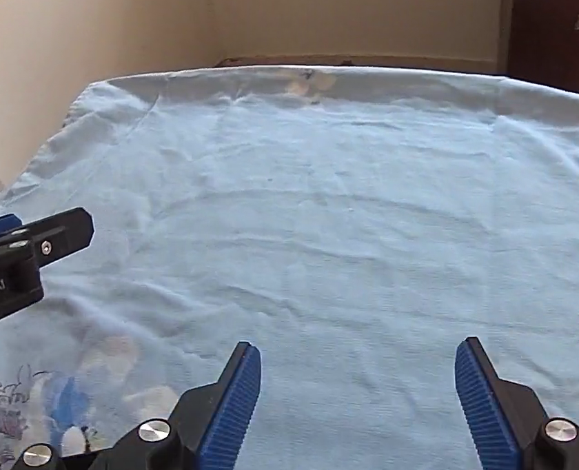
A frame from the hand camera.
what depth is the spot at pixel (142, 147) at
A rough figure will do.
approx. 33 cm
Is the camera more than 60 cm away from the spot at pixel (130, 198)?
no
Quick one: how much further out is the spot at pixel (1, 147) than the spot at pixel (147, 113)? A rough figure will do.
approx. 39 cm
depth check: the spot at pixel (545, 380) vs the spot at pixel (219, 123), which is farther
the spot at pixel (219, 123)
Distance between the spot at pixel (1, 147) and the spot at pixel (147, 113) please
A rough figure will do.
approx. 64 cm
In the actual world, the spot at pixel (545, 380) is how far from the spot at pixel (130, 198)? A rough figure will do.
approx. 27 cm
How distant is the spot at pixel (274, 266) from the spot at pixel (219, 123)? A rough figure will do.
approx. 16 cm
